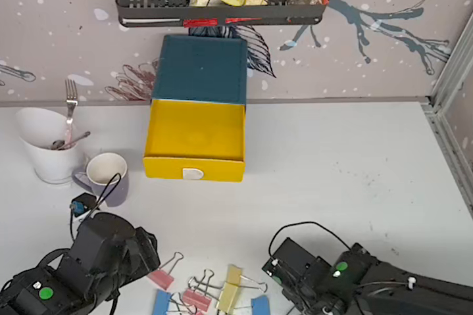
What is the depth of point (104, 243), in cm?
57.0
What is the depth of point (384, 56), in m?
1.203
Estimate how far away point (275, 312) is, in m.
0.883
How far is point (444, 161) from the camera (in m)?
1.109
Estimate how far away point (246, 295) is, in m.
0.906
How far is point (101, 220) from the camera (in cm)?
60.0
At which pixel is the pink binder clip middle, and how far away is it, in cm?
(197, 297), 90.0 cm
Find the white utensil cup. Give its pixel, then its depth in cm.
(43, 132), 105.3 cm
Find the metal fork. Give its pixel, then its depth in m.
(71, 89), 1.040 m
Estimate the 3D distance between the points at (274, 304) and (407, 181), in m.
0.436
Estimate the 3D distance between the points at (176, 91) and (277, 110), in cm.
38.6
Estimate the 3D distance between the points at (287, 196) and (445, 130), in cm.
50.8
